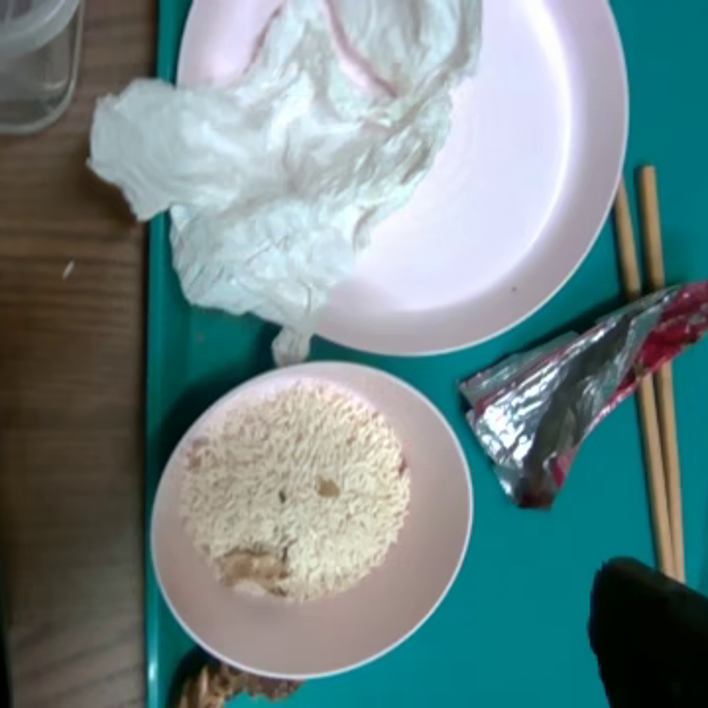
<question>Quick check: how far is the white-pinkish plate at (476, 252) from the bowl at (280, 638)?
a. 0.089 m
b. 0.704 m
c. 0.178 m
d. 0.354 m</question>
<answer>c</answer>
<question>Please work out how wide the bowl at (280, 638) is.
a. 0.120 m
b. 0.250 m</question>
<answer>a</answer>
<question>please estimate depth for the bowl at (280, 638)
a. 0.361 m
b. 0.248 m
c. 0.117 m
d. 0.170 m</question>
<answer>b</answer>
